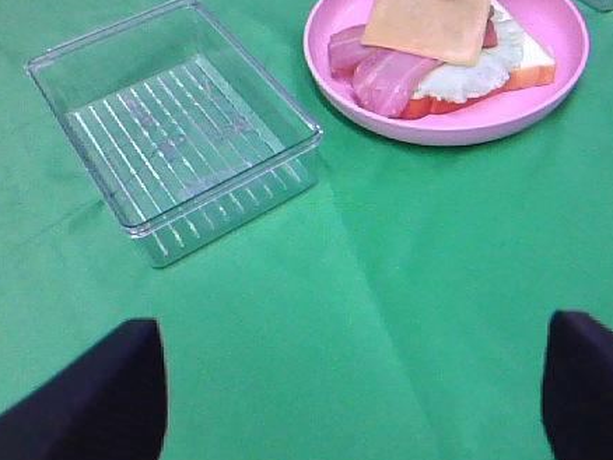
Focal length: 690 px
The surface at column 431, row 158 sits 47 centimeters from the camera.
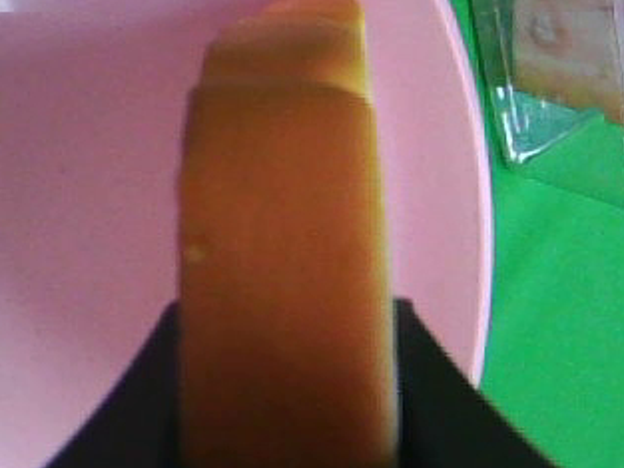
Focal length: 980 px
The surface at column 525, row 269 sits 28 centimeters from the camera.
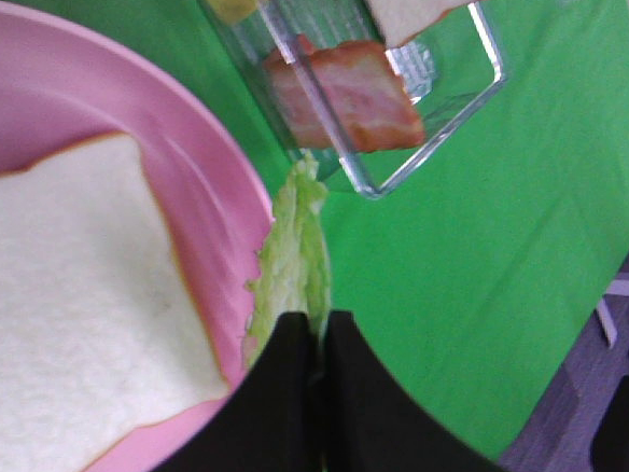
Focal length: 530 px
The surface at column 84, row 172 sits 18 centimeters from the camera.
